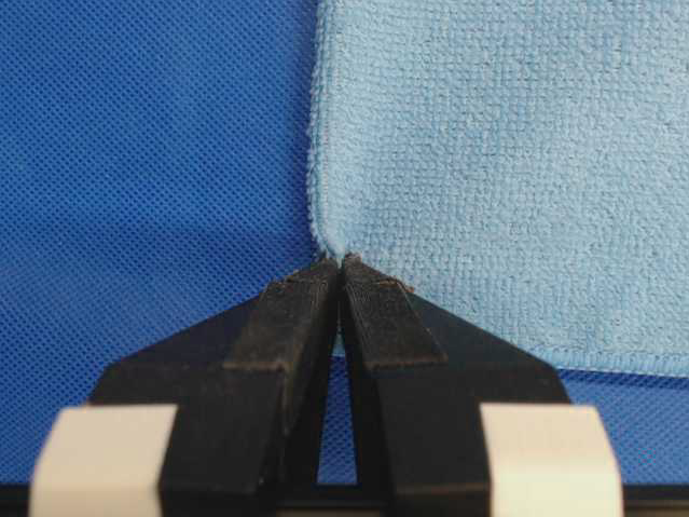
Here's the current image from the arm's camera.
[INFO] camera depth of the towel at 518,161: 159 mm
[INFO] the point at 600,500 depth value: 84 mm
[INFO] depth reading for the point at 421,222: 161 mm
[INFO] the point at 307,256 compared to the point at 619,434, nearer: The point at 619,434
